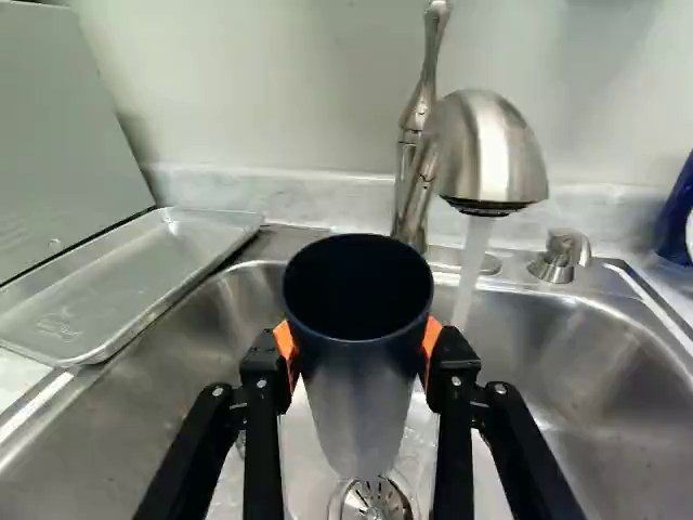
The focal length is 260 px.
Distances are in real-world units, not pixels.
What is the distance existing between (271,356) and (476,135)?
0.15 m

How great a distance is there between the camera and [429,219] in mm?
435

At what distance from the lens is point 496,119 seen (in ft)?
0.42

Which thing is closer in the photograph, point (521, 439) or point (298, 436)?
point (521, 439)

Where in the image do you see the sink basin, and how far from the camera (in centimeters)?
(606,379), 30.3 centimeters

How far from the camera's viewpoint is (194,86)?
41.5 cm

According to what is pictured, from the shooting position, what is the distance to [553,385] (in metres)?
0.36

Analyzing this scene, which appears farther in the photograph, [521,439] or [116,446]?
[116,446]

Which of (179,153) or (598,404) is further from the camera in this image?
(179,153)

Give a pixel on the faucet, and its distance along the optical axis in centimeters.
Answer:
[494, 158], 11.8 centimeters

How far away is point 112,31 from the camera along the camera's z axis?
1.277 ft

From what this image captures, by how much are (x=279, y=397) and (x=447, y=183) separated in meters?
0.14

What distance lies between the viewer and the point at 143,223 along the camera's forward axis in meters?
0.47

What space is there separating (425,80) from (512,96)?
16.5 cm

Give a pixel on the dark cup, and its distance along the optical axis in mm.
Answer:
[363, 374], 111 mm

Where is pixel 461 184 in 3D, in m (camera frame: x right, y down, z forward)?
(0.049, -0.042, 0.122)

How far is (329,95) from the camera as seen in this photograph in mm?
386

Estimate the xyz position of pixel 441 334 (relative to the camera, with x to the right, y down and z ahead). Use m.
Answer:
(0.047, 0.034, 0.145)

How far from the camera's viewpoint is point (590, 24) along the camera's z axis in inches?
11.17

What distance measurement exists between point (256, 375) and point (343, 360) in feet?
0.15

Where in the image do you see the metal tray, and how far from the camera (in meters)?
[120,286], 0.355 meters
